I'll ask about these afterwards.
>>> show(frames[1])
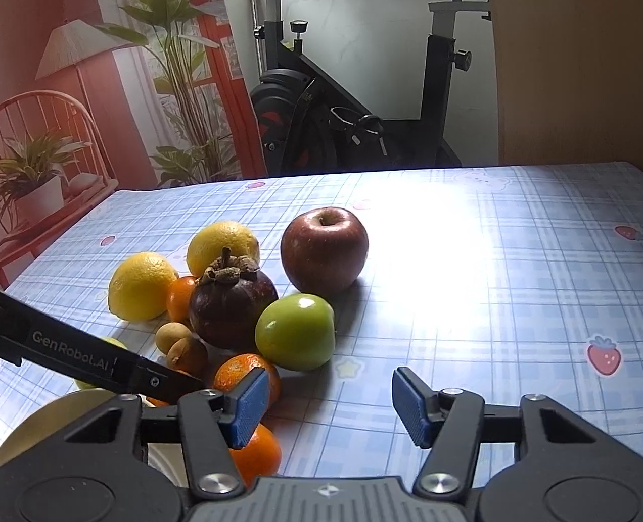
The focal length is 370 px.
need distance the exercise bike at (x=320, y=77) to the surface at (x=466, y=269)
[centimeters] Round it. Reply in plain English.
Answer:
The segment joining the exercise bike at (x=320, y=77) and the surface at (x=466, y=269) has a length of 99 cm.
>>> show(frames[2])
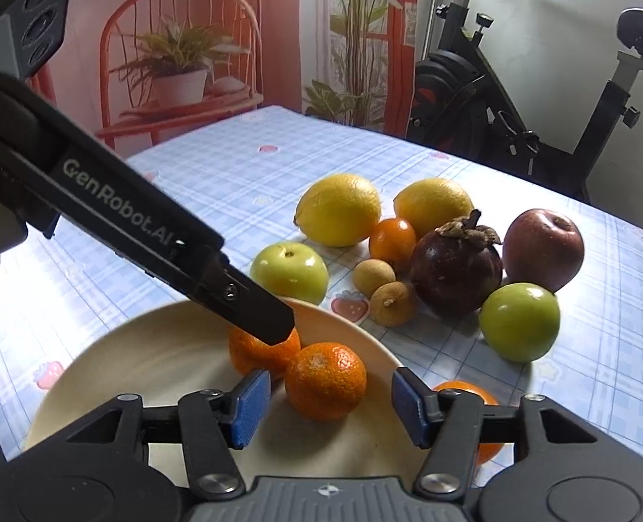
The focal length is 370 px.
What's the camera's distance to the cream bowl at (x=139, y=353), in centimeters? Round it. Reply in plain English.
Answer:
The cream bowl at (x=139, y=353) is at a depth of 19 cm.
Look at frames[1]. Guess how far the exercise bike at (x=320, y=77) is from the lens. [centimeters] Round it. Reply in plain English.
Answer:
Measured from the camera, the exercise bike at (x=320, y=77) is 108 cm away.
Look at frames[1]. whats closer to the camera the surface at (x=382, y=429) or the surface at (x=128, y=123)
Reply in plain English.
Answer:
Comparing how far the surface at (x=382, y=429) and the surface at (x=128, y=123) are from the camera, the nearer is the surface at (x=382, y=429).
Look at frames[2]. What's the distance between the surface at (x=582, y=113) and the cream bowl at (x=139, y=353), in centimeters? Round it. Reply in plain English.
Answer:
The real-world distance between the surface at (x=582, y=113) and the cream bowl at (x=139, y=353) is approximately 137 cm.
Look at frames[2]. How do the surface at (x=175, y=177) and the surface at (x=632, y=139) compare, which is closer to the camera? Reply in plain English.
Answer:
Checking the surface at (x=175, y=177) against the surface at (x=632, y=139), the one with less depth is the surface at (x=175, y=177).
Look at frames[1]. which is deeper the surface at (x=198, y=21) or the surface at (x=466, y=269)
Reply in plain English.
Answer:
Of the surface at (x=198, y=21) and the surface at (x=466, y=269), the more distant from the viewpoint is the surface at (x=198, y=21).
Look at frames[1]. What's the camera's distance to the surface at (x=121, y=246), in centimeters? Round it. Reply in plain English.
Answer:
From where the picture was taken, the surface at (x=121, y=246) is about 45 cm away.
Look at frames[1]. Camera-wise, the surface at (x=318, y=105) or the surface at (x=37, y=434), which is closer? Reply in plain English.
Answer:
Checking the surface at (x=318, y=105) against the surface at (x=37, y=434), the one with less depth is the surface at (x=37, y=434).
